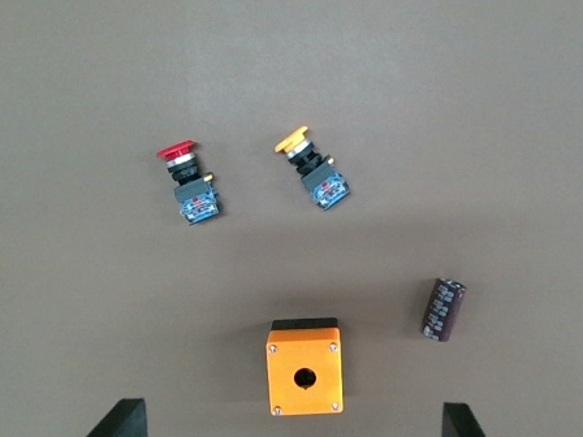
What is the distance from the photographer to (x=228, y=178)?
0.525m

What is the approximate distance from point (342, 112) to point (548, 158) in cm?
21.8

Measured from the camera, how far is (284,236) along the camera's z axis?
0.531 metres

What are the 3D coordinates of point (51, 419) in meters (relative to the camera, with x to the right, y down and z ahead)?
(-0.269, 0.226, 0.579)

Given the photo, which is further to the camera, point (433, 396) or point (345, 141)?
point (433, 396)

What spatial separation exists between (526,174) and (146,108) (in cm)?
39.4

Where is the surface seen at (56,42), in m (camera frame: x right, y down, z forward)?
(-0.228, -0.172, 0.513)

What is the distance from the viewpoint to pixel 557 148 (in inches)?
19.69

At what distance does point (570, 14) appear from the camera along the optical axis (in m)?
0.479

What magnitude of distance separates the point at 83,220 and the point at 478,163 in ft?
1.355

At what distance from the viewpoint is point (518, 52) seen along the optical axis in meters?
0.488

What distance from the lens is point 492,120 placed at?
0.500m

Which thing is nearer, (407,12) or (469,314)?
(407,12)

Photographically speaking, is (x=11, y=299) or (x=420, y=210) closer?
(x=420, y=210)

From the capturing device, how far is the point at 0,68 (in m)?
0.520

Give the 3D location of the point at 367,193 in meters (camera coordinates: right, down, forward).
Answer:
(0.079, -0.026, 0.519)

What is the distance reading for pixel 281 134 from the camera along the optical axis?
51.5cm

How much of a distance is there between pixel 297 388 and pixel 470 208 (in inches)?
10.05

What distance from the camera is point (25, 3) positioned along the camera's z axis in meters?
0.508

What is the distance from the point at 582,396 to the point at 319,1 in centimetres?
51.6

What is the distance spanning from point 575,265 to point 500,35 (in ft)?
0.838
